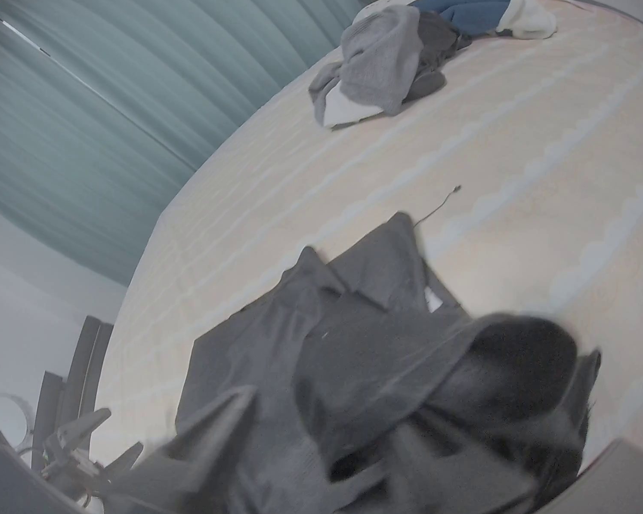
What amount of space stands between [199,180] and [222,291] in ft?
2.611

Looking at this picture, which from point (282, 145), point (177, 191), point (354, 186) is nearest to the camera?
point (354, 186)

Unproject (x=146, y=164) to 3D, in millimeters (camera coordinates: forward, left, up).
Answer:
(1243, 1211, 679)

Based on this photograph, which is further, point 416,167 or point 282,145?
point 282,145

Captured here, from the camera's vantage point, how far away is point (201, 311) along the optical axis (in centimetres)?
28.8

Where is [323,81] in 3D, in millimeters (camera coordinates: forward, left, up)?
(353, -8, 322)

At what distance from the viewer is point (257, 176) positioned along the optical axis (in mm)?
417

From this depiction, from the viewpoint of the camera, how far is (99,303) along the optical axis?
1.570 metres

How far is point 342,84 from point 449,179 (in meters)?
0.207

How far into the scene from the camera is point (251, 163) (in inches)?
19.64

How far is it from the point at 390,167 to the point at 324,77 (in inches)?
10.97

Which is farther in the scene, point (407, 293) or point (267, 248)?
point (267, 248)

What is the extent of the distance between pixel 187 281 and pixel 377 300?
370mm

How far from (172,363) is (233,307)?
154 mm

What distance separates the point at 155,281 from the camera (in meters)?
0.528

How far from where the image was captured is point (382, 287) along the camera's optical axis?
0.477 ft

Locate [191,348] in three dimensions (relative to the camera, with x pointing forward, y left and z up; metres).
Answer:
(0.258, 0.176, -0.123)

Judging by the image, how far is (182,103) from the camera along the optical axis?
42.32 inches

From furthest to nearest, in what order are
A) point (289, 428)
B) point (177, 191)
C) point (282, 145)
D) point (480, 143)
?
point (177, 191)
point (282, 145)
point (480, 143)
point (289, 428)

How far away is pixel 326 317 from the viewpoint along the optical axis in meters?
0.150

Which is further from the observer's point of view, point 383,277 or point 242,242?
point 242,242

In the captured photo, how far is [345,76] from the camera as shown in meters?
0.247

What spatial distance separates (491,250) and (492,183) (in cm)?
6.0
